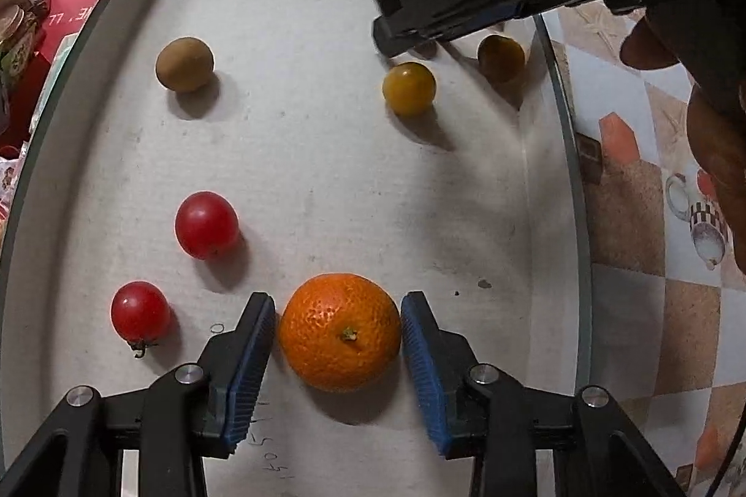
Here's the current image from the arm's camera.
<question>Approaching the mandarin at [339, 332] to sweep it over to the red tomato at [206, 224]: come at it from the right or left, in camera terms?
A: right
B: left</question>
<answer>A</answer>
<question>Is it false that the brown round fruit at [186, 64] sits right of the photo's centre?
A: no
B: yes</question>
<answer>B</answer>
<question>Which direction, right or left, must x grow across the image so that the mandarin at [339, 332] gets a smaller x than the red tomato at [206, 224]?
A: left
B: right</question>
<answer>A</answer>
